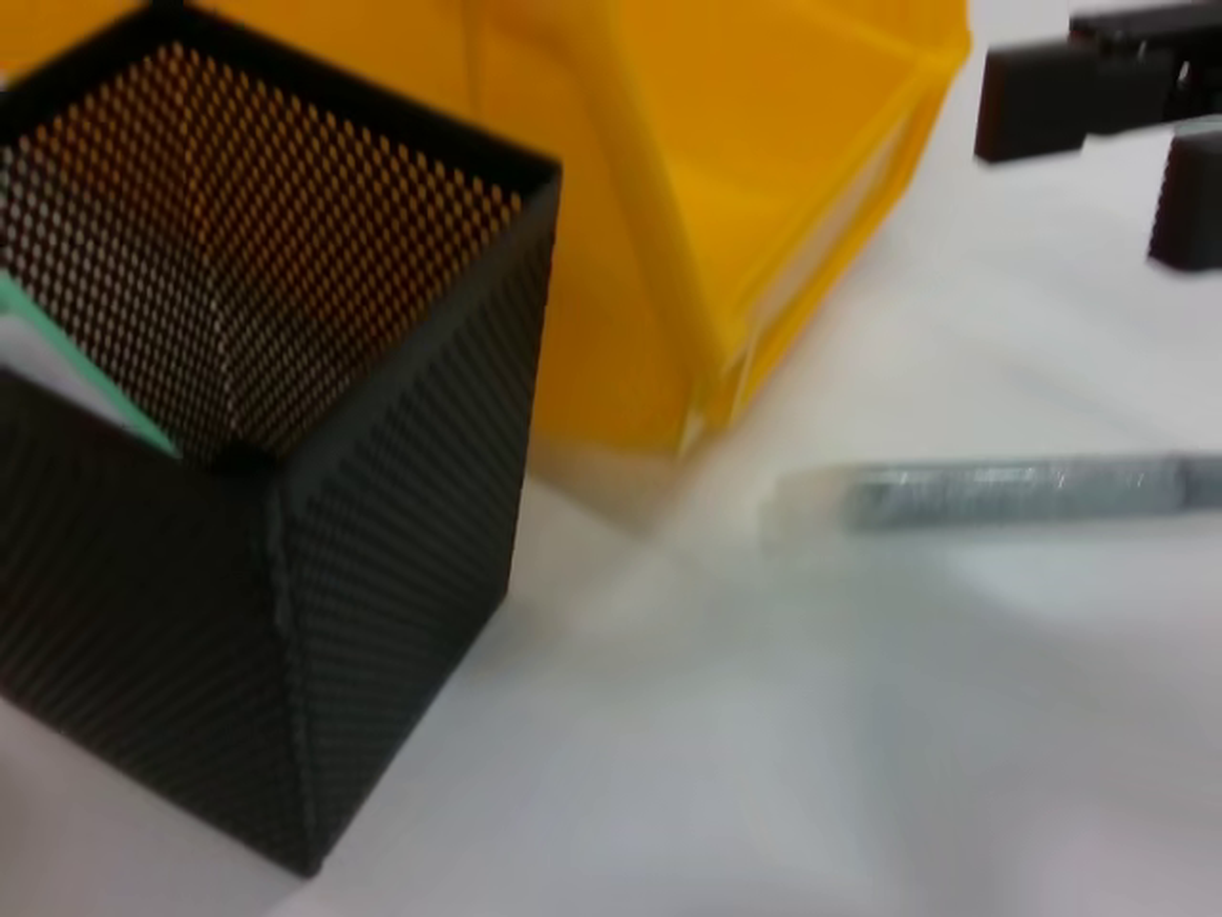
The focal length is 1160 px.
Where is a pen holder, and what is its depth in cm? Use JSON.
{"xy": [266, 480], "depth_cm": 12.6}
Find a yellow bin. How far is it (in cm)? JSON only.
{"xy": [764, 172], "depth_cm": 32.8}
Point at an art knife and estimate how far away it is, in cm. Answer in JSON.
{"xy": [1014, 491], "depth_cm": 27.1}
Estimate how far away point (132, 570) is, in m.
0.147
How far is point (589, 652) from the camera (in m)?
0.242
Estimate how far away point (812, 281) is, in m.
0.272
